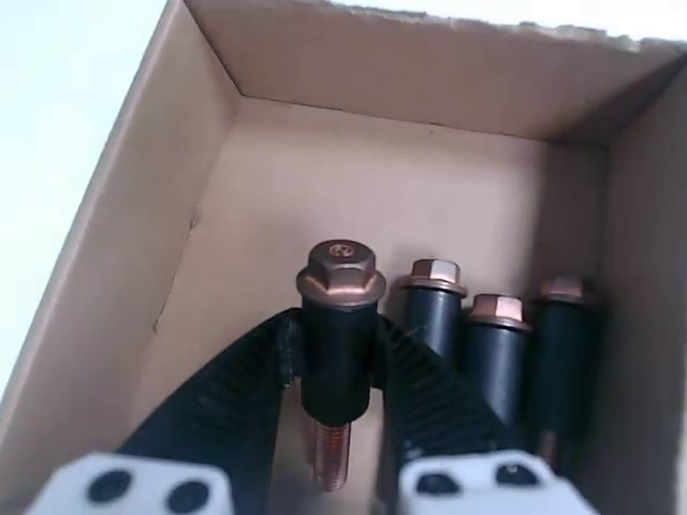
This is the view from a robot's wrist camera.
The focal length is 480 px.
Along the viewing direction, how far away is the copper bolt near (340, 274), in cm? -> About 11.8 cm from the camera.
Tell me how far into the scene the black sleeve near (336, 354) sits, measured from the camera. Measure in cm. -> Approximately 12.5 cm.
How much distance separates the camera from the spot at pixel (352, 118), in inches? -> Around 8.2 in.
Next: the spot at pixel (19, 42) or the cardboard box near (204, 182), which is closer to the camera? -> The cardboard box near (204, 182) is closest.
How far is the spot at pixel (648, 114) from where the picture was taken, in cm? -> 16.4 cm.
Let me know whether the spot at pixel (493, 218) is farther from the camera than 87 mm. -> yep
